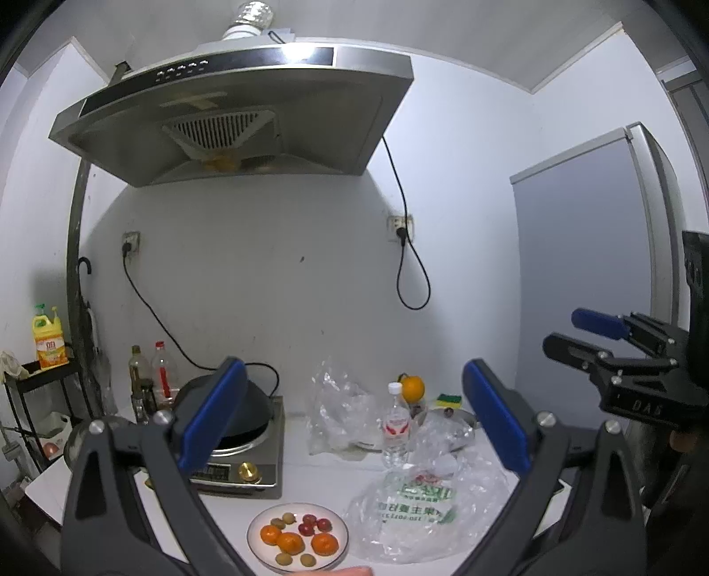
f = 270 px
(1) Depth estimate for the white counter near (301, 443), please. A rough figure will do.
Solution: 27 inches
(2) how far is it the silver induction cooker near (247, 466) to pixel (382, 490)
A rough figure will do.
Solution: 11 inches
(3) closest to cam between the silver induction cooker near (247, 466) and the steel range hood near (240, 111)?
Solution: The silver induction cooker
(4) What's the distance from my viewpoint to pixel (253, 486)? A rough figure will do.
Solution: 16 inches
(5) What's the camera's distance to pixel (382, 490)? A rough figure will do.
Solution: 18 inches
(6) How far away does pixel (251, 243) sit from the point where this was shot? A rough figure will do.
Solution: 33 inches
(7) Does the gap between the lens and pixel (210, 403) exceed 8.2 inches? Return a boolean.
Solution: False
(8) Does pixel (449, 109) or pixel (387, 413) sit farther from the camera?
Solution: Pixel (449, 109)
